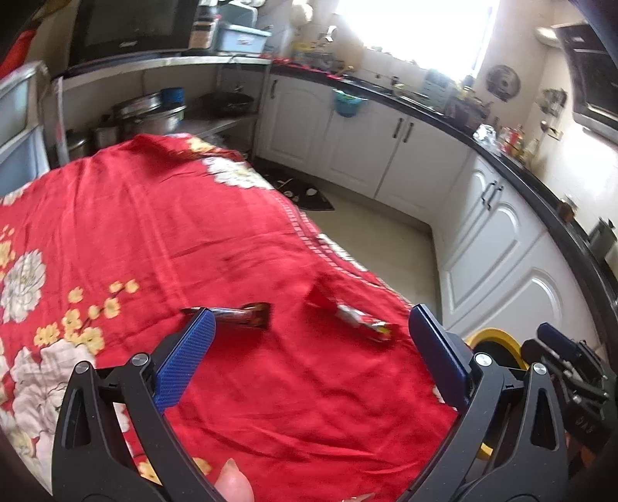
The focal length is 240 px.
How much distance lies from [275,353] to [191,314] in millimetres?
89

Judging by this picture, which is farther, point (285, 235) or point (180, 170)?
point (180, 170)

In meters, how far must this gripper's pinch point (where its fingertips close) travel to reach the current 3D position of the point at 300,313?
0.11

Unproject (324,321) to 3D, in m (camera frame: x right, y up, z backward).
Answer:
(0.016, -0.078, -0.238)

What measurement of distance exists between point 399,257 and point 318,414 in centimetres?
121.6

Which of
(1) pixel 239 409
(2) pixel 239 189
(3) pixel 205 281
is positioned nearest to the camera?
(1) pixel 239 409

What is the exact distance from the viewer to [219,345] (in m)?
0.19

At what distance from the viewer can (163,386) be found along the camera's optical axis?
2.29 inches

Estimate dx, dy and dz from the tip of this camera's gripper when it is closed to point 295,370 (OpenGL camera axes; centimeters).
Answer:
(-1.2, -7.7, -6.3)

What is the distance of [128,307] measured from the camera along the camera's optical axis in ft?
0.59

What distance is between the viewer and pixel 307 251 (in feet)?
1.01

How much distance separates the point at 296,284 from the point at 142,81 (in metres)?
1.23

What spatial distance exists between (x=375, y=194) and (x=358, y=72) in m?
0.99

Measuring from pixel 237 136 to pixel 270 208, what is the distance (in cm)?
132.6

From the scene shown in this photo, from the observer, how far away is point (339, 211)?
145.1cm

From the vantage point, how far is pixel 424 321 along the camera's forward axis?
92 mm

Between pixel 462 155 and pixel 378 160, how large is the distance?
511 millimetres

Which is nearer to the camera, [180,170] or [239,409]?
[239,409]

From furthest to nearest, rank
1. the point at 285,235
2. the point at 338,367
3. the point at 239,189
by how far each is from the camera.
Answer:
the point at 239,189 → the point at 285,235 → the point at 338,367

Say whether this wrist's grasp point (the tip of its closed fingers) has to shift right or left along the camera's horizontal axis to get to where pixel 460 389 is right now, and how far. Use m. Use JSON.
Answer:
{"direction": "right", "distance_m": 0.051}

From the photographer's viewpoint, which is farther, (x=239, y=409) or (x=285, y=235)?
(x=285, y=235)

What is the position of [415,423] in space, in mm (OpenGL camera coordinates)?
(105, -174, -167)

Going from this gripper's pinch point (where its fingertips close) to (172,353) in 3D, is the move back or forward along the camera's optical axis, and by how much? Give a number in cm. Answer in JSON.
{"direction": "back", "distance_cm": 6.0}

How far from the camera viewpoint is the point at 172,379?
6.5cm

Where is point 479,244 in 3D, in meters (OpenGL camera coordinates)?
(0.702, 0.006, -0.798)

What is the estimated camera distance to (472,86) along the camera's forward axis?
115.7 cm

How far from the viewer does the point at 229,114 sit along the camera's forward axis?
1.11m
